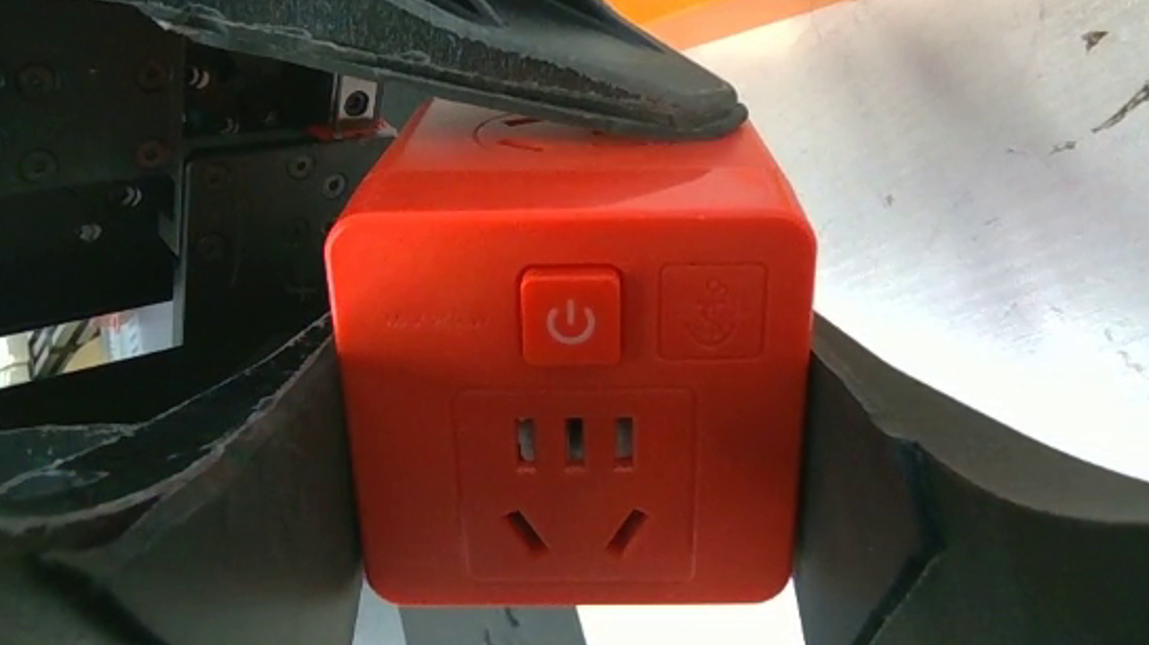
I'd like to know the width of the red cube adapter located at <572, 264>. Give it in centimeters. Around 5 centimeters.
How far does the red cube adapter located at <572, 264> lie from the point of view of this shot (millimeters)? Around 102 millimeters.
